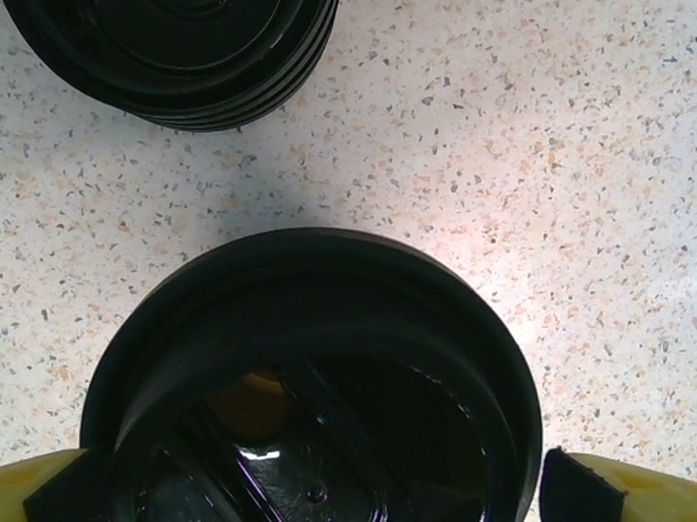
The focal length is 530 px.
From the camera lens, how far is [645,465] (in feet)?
0.817

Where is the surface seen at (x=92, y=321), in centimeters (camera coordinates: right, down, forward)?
(-10.0, 2.4, 20.1)

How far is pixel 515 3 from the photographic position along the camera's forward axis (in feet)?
0.666

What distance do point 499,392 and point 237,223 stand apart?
13.2 centimetres

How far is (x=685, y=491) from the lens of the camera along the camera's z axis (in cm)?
7.5

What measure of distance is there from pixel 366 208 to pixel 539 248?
0.073 metres

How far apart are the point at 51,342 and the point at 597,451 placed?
241 millimetres

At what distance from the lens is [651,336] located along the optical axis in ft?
0.777

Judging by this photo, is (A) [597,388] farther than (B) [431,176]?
Yes

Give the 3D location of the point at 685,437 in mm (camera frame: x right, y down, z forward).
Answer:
(155, 82, 249)

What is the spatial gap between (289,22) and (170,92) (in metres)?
0.035

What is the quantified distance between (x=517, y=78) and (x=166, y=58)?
0.429 ft

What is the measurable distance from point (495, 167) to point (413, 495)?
0.150 meters

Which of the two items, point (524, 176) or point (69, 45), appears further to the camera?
point (524, 176)

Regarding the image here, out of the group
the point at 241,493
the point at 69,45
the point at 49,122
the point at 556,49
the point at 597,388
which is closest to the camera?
the point at 241,493

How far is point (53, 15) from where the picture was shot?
0.135 m

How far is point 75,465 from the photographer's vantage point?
79mm

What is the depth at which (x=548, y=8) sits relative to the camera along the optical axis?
0.674 feet

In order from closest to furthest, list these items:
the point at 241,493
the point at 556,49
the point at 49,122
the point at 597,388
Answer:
the point at 241,493 < the point at 49,122 < the point at 556,49 < the point at 597,388

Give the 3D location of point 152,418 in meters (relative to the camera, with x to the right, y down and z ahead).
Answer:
(-0.030, 0.024, 0.079)

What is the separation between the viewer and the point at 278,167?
201 millimetres

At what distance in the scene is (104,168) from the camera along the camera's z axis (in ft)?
0.631

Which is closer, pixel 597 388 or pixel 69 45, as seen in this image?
pixel 69 45
